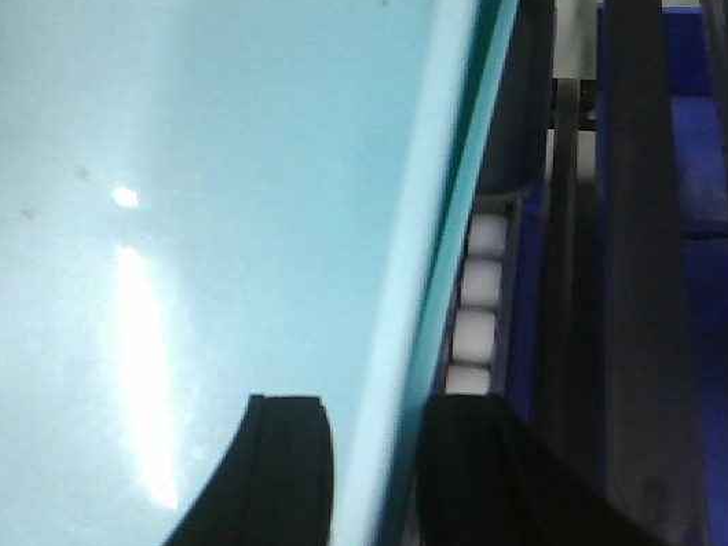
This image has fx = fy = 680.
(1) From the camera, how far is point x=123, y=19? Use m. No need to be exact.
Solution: 0.20 metres
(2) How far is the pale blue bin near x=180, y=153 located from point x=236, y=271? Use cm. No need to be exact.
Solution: 4 centimetres
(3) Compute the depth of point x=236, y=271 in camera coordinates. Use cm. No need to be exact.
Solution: 19 centimetres
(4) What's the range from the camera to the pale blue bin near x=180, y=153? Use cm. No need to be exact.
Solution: 20 centimetres
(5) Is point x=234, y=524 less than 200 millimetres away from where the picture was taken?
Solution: yes
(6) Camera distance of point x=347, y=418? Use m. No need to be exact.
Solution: 0.18 metres
